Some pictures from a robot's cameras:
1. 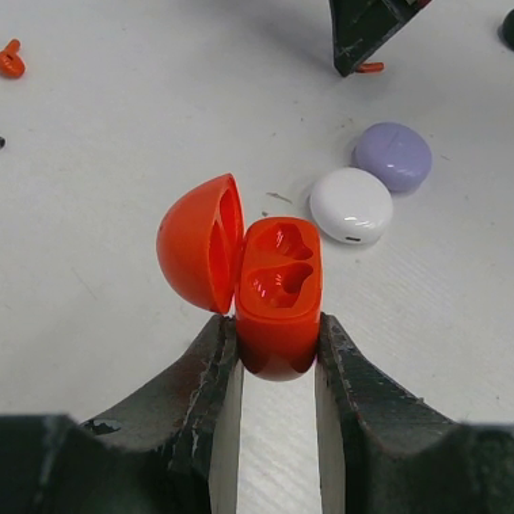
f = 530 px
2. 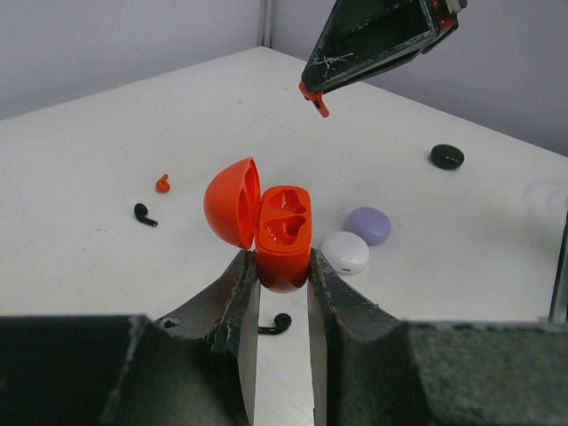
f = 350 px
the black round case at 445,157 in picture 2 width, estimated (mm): 48
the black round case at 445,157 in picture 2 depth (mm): 515
